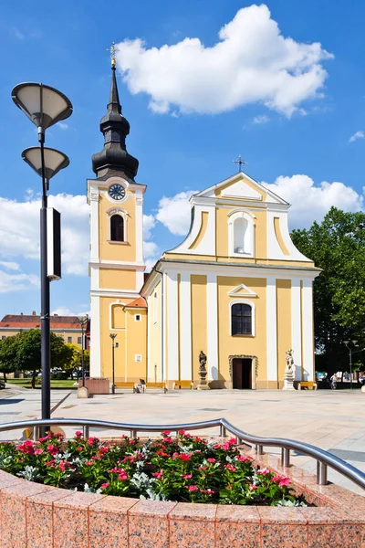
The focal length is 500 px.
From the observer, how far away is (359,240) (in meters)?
44.0

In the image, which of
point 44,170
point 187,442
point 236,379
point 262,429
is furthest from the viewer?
point 236,379

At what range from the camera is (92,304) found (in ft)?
137

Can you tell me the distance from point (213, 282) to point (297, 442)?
29.7 metres

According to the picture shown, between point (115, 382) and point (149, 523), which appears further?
point (115, 382)

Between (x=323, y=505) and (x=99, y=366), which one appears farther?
(x=99, y=366)

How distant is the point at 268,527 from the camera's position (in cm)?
309

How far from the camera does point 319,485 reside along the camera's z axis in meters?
4.16

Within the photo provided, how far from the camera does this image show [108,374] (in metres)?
40.2

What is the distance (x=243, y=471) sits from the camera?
15.1 feet

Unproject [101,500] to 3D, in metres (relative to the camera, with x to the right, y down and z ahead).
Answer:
(-0.55, 1.55, 3.43)

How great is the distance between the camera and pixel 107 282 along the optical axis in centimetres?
4241

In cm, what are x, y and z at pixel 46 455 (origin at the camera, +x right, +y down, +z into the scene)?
(-136, 182, 504)

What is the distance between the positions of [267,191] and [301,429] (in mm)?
27169

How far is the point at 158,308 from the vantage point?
118 ft

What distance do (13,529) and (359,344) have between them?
41187 mm

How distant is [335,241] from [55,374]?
48.1 m

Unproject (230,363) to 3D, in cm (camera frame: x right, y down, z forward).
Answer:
(318, 597, 3338)

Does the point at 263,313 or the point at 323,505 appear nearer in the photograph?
the point at 323,505

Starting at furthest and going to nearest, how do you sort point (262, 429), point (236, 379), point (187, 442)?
point (236, 379), point (262, 429), point (187, 442)

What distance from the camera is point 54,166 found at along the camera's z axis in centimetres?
755

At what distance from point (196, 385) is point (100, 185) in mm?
19889

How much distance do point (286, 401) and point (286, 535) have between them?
59.8 feet
